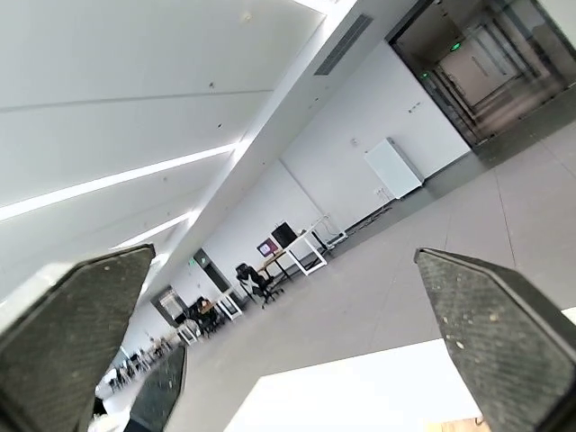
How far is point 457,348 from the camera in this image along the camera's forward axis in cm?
7.3

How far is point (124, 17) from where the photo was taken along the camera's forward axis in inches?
65.26

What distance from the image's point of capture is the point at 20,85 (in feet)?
5.11

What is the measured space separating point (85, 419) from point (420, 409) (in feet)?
1.34

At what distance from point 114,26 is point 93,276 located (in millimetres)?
2274

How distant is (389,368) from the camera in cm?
46.4

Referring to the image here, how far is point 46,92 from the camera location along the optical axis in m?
1.70

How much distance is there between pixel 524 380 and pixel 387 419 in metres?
0.41

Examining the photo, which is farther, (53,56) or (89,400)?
(53,56)

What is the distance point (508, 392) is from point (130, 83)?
8.529ft

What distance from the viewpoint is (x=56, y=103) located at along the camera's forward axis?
179.9cm

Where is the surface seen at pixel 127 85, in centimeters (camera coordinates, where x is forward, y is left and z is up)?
(204.4, 118.9, 110.3)

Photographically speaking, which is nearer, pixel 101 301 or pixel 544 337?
pixel 544 337

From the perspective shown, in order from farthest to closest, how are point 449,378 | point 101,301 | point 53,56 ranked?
point 53,56, point 449,378, point 101,301

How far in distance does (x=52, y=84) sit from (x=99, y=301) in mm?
2340

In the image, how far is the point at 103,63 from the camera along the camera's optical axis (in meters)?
1.79

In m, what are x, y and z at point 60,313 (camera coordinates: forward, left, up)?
(0.057, 0.047, -0.017)

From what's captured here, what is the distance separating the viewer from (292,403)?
0.58m

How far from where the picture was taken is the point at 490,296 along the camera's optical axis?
0.202 ft

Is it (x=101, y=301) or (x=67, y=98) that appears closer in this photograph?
(x=101, y=301)

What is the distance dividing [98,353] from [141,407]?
0.18 m

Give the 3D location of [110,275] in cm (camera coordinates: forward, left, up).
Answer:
(7.2, 4.6, -1.1)

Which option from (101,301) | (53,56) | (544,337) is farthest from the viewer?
(53,56)
